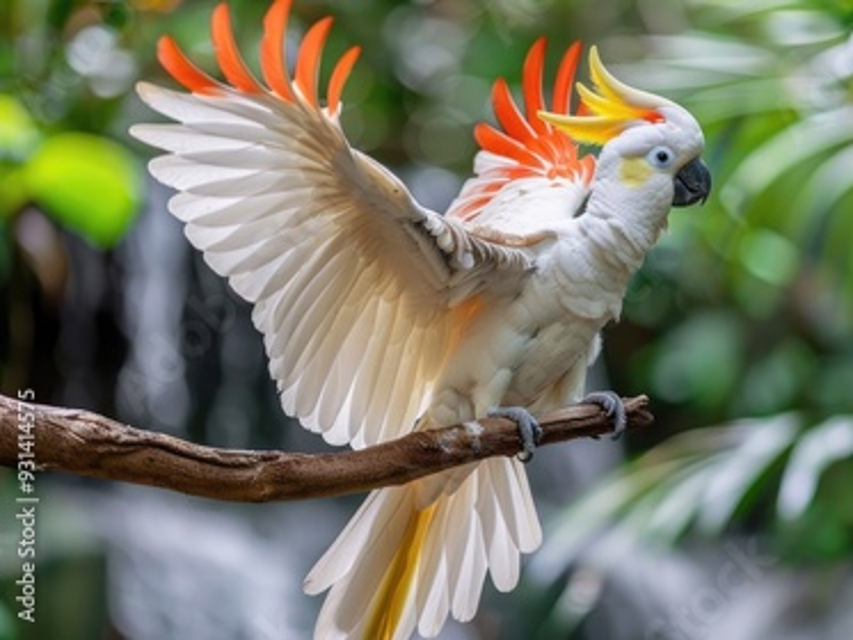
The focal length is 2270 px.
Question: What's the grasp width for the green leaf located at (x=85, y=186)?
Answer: Somewhere near 0.10 m.

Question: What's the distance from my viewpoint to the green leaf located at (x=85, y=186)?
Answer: Roughly 2.32 m.

